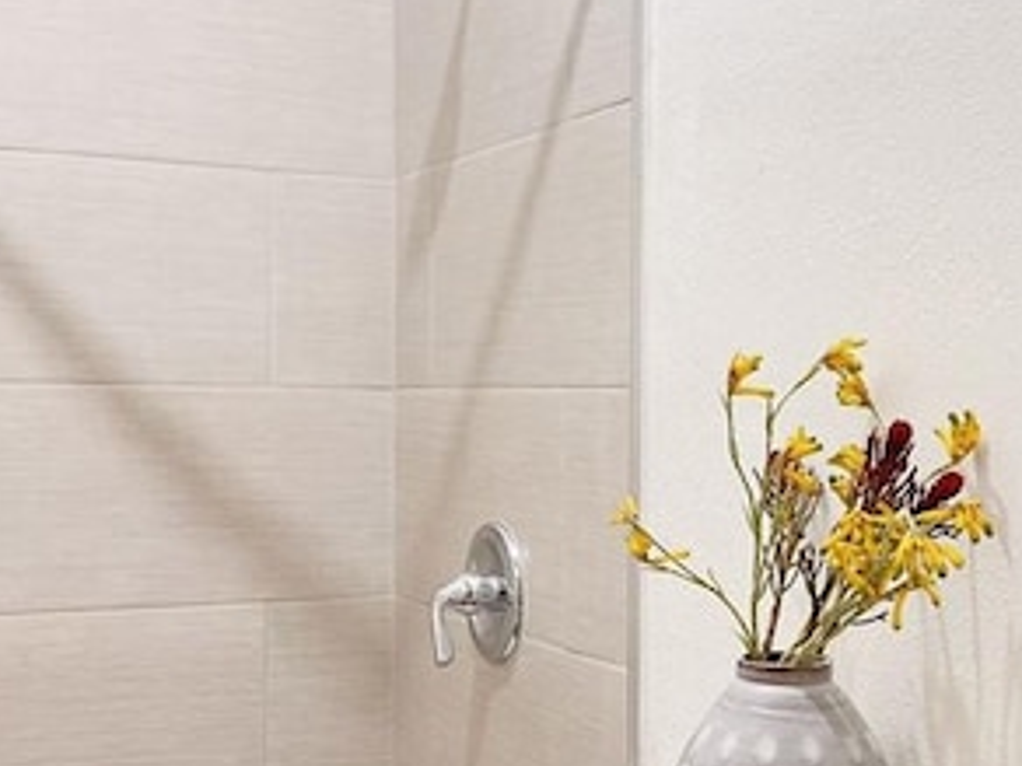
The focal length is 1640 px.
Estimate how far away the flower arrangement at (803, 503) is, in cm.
112.5
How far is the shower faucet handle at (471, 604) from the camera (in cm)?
179.0
